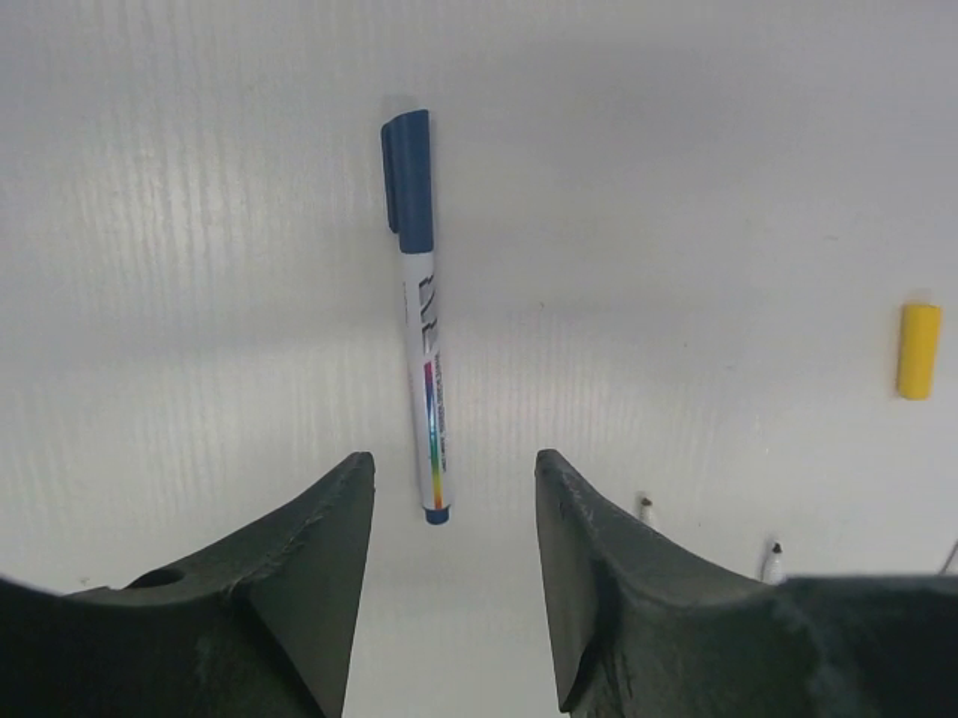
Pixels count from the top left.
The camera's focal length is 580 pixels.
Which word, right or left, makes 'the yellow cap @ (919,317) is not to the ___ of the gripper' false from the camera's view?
right
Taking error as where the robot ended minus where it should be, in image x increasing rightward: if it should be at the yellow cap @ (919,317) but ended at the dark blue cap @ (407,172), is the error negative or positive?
negative
